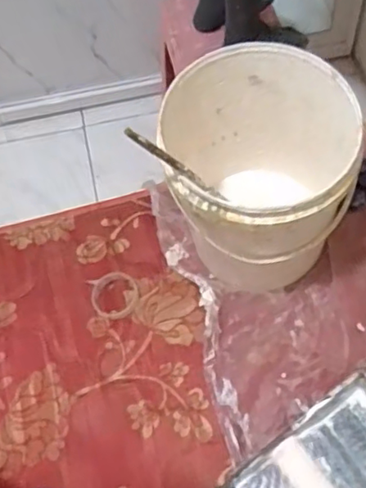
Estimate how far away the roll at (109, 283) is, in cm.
109.8
